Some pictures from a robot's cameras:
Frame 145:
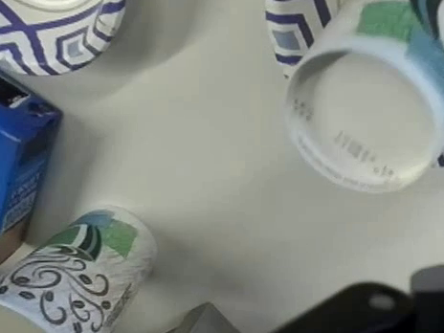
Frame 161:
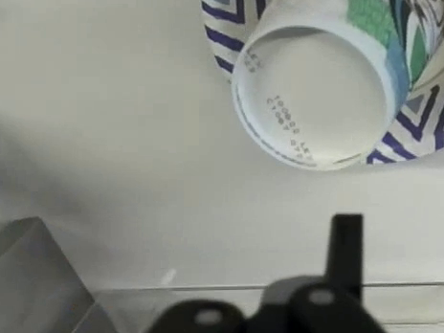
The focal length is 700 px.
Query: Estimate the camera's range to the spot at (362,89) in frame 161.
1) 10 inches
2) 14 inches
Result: 1)
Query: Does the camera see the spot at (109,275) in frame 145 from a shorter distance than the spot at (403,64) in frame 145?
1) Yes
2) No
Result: 2)
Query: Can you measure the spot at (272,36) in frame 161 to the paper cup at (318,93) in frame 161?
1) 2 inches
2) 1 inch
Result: 2)
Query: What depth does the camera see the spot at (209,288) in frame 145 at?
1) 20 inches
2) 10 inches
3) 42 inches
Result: 1)
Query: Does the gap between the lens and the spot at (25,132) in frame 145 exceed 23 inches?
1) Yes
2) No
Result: 2)
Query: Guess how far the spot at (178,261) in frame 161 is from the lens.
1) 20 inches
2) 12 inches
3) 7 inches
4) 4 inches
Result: 1)
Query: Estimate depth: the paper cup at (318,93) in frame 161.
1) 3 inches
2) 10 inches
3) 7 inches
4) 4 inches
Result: 2)
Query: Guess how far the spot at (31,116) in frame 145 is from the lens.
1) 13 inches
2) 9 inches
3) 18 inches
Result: 3)
